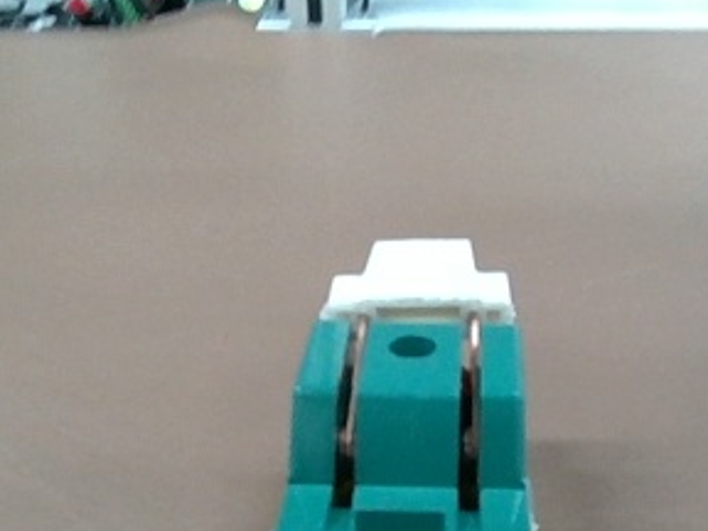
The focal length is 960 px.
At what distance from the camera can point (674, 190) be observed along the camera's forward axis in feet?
1.284

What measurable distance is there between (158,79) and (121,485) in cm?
39.0

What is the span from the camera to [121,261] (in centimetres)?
34.1

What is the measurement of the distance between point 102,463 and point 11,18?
61.9cm

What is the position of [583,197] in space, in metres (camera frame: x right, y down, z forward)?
(0.093, -0.027, 0.385)

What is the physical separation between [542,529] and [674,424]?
0.187 ft

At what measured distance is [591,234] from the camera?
35.2 cm

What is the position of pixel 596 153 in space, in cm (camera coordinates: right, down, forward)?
(11.0, -5.0, 43.7)

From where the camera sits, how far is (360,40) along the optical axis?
0.665 m

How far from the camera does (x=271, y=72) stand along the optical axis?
590 mm

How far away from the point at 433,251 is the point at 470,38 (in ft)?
1.584

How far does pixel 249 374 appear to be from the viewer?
26.7 cm

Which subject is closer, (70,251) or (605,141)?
(70,251)

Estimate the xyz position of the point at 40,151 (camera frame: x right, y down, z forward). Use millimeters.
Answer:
(-142, -50, 459)

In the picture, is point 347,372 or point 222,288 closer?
point 347,372

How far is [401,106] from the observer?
512 mm

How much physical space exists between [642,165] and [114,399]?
0.867 feet

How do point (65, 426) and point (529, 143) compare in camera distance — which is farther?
point (529, 143)

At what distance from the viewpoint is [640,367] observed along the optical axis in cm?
26.2

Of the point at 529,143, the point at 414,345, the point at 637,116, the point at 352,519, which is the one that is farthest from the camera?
the point at 637,116

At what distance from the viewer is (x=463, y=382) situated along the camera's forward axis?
17.3 centimetres

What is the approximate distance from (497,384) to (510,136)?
314mm

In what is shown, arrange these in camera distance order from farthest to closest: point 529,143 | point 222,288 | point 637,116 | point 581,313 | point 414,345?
point 637,116 > point 529,143 > point 222,288 > point 581,313 > point 414,345
